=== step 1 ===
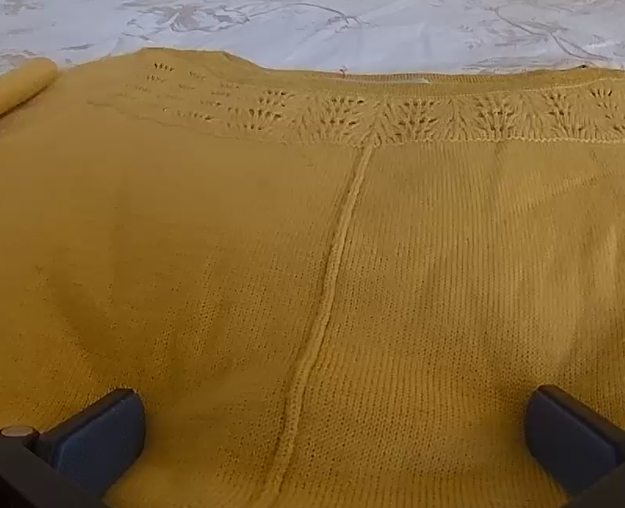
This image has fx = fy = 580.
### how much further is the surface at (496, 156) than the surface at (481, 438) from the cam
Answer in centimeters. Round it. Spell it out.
Nine centimetres

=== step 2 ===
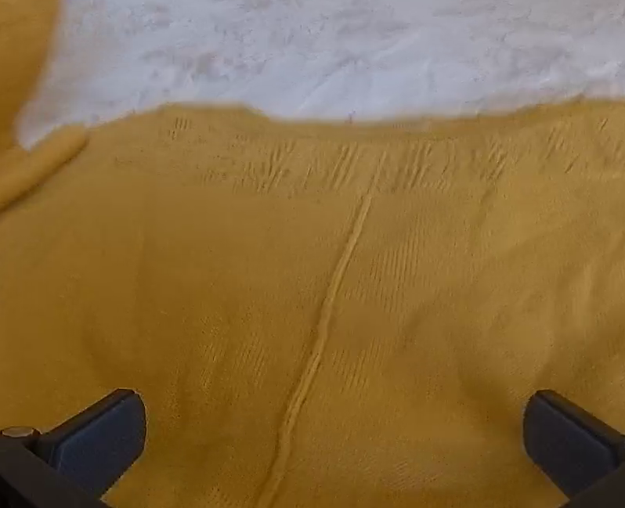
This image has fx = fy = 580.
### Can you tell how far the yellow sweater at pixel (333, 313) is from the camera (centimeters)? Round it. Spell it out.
Eighteen centimetres

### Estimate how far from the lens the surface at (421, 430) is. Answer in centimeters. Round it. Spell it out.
Thirteen centimetres

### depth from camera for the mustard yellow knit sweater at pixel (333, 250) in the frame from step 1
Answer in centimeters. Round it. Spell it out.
Sixteen centimetres

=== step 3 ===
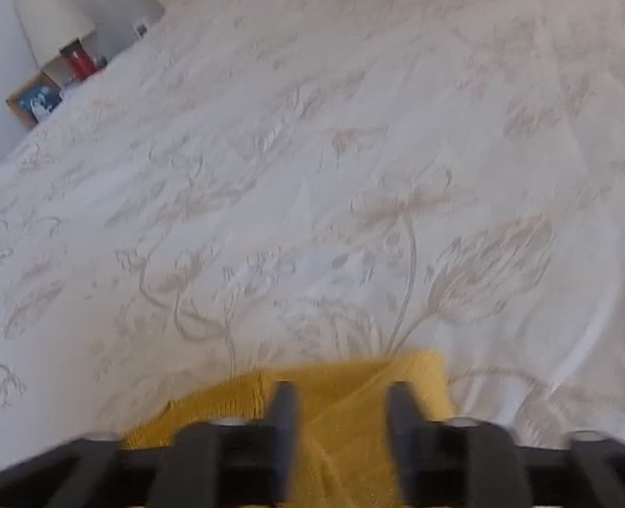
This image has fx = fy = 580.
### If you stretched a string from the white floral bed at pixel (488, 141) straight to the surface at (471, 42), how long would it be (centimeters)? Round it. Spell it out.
Fourteen centimetres

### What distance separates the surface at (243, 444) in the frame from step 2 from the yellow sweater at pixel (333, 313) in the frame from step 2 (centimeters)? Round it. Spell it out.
Five centimetres

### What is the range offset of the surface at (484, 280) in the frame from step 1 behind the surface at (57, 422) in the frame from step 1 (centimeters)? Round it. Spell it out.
Two centimetres

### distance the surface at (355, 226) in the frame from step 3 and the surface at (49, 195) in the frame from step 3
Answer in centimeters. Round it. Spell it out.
Forty-seven centimetres

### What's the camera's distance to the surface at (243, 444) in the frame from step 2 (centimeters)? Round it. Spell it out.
Fourteen centimetres

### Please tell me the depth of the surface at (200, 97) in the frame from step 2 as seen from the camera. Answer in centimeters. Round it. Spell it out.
Thirty-eight centimetres

